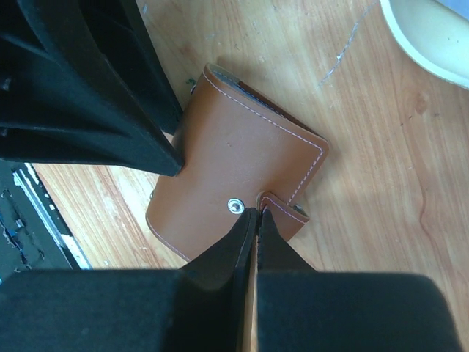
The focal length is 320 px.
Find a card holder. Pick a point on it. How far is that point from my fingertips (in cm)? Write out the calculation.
Where the fingertips would meet: pixel (257, 216), depth ≈ 14.9 cm
Card holder: pixel (253, 152), depth ≈ 14.8 cm
Ahead = object depth - fingertip depth = 14.8 - 14.9 = -0.1 cm
Right of the fingertips ≈ -0.2 cm
Down from the fingertips ≈ -3.0 cm
Total distance = sqrt(ahead^2 + right^2 + down^2) = sqrt((-0.1)^2 + (-0.2)^2 + (-3.0)^2) = 3.0 cm
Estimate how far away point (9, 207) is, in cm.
25.9
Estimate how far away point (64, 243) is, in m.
0.258
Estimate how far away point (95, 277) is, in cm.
3.3
